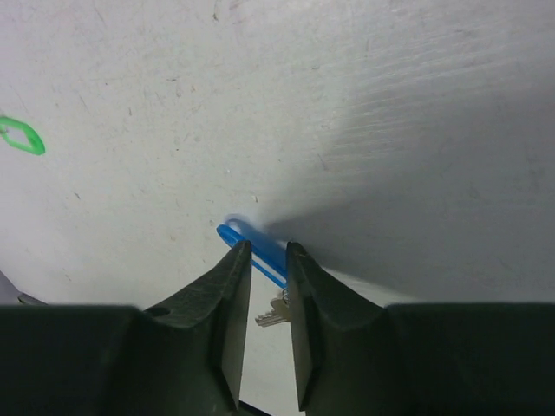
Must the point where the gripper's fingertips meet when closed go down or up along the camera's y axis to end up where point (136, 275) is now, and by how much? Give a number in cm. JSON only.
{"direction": "down", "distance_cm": 3.6}

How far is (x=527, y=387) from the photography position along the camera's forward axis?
0.096ft

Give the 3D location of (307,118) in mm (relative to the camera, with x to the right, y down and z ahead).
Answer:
(10, -29, 112)

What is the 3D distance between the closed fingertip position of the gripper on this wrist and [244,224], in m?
0.019

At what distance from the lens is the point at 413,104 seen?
92 mm

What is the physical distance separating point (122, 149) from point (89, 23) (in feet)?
0.198

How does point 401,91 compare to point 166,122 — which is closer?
point 401,91

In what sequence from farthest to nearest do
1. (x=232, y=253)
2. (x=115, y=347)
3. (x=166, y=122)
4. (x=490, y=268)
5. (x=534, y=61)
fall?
(x=166, y=122) → (x=232, y=253) → (x=490, y=268) → (x=534, y=61) → (x=115, y=347)

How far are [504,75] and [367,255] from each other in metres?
0.074

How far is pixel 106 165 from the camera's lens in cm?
19.8

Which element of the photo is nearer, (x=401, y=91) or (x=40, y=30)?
(x=401, y=91)

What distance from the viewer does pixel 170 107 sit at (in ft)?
0.469

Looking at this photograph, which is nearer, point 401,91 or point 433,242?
point 401,91

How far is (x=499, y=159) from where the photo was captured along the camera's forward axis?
88mm

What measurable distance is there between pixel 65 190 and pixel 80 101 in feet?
0.334

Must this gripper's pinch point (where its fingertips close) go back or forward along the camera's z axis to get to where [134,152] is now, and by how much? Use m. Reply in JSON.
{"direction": "forward", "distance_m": 0.026}

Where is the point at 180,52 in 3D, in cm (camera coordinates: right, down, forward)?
(-3.5, -5.6, 12.4)

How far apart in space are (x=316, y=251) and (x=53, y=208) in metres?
0.249

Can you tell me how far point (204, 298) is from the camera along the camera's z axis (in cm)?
8.4

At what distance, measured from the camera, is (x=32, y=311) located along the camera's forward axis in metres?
0.033

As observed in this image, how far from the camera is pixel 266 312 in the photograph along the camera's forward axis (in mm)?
195

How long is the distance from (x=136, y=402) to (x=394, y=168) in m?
0.091

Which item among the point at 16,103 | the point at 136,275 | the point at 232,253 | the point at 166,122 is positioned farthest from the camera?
the point at 136,275

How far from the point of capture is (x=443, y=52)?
8.2 centimetres

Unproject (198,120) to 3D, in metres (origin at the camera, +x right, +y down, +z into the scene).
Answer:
(-0.031, -0.035, 0.138)

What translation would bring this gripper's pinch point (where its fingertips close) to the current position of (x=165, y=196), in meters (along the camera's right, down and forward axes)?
(-0.056, -0.024, 0.034)

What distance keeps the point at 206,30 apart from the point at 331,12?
0.147 feet
